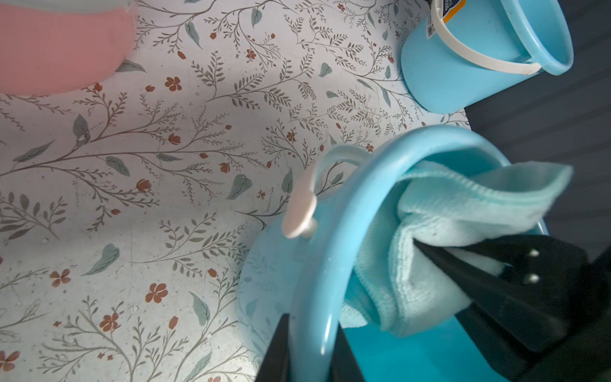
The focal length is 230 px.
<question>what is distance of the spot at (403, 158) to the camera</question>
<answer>9.0 cm</answer>
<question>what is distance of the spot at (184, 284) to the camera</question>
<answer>22.0 cm</answer>
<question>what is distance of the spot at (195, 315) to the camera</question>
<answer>21.8 cm</answer>
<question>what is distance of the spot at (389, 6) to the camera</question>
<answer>48.9 cm</answer>
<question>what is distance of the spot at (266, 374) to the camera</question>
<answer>6.4 cm</answer>
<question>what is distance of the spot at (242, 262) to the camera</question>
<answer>24.7 cm</answer>
